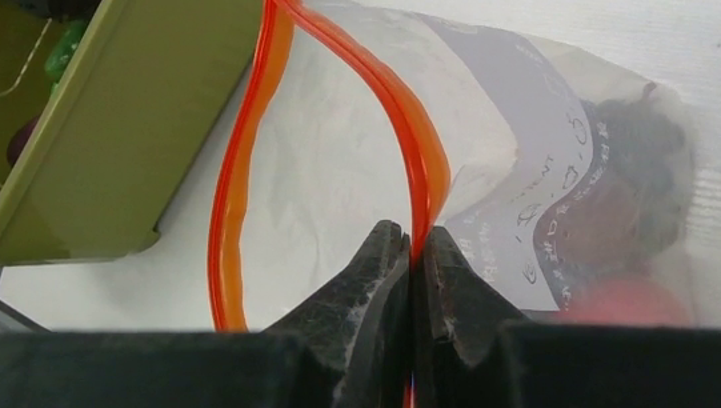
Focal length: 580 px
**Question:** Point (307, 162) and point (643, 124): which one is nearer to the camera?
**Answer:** point (643, 124)

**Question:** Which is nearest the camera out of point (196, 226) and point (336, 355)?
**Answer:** point (336, 355)

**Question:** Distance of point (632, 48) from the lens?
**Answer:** 0.360 metres

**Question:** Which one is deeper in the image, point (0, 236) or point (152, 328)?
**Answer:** point (152, 328)

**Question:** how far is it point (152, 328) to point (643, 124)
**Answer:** 0.476 metres

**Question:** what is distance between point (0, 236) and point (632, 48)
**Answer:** 0.476 metres

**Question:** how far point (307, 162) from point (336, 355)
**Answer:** 0.422 metres

